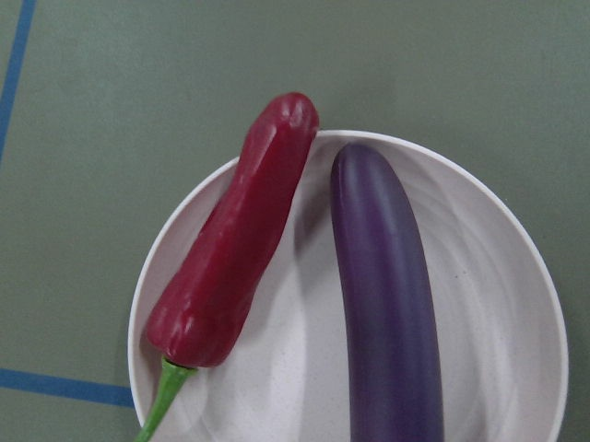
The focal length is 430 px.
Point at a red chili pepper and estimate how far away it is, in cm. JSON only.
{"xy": [199, 313], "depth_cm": 19.2}
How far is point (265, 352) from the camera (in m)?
0.22
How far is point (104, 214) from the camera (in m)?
0.25
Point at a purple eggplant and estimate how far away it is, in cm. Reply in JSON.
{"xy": [394, 364], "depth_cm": 17.2}
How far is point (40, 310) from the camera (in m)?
0.25
